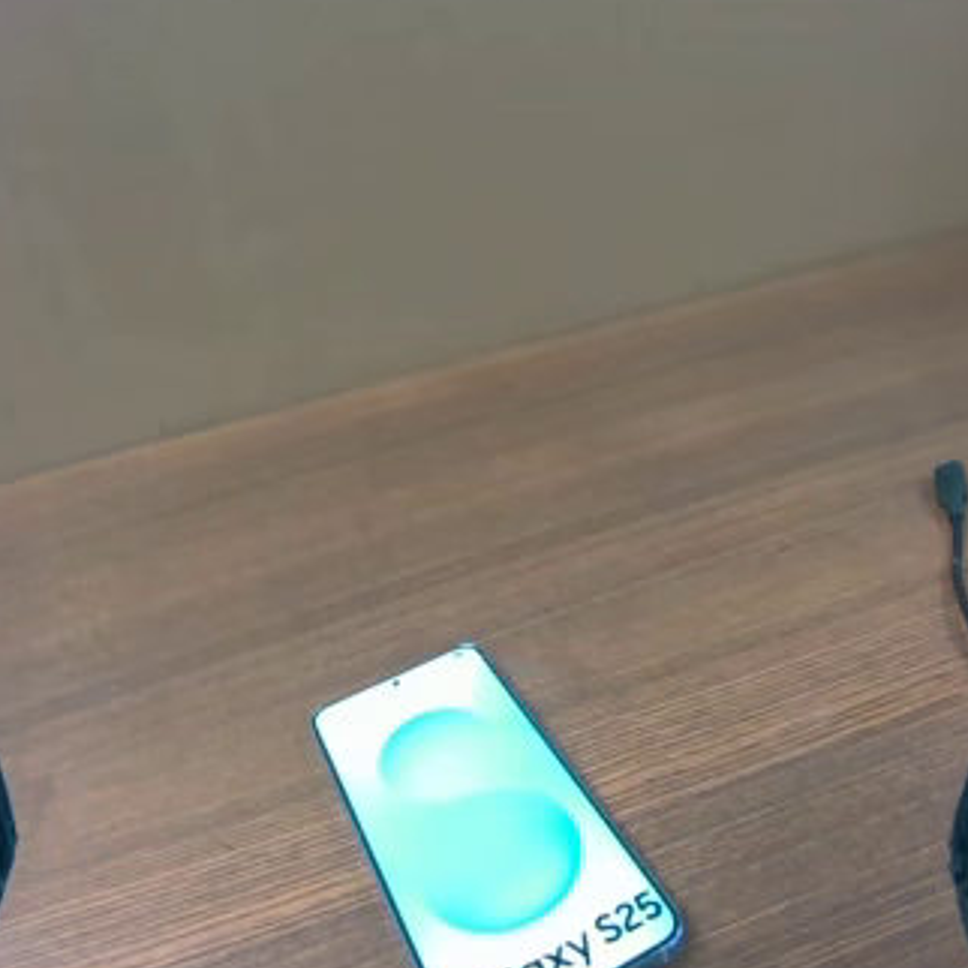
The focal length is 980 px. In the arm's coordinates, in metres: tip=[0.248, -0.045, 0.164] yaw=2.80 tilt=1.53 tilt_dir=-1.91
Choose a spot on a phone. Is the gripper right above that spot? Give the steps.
Phone: pixel (533, 909)
Spot straight below the gripper: below the image
Error right in the image ≈ -0.016 m
Error up in the image ≈ 0.112 m
Image right, in the arm's axes = (cos(yaw), sin(yaw)) = (cos(2.80), sin(2.80)) = (-0.942, 0.335)
Image up, in the arm's axes = (-sin(yaw), cos(yaw)) = (-0.335, -0.942)
Move = error right × image right + error up × image up = -0.016 × (-0.942, 0.335) + 0.112 × (-0.335, -0.942) = (-0.022, -0.111) m
New position = tip + move = (0.248, -0.045) + (-0.022, -0.111) = (0.226, -0.156) m
Distance to move = √((-0.022)² + (-0.111)²) = 0.113 m
Lined up (within 0.02 m)? 0.113 ≥ 0.02, so no
